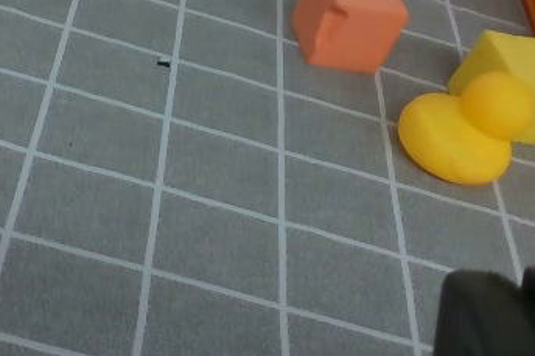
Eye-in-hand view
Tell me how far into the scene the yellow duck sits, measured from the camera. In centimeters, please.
40.3 centimetres
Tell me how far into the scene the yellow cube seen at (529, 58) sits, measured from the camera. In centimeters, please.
42.9 centimetres
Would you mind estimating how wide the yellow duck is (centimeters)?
3.9 centimetres
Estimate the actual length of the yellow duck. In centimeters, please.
5.4 centimetres
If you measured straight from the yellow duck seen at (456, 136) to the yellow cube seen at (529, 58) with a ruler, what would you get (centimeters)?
6.0 centimetres
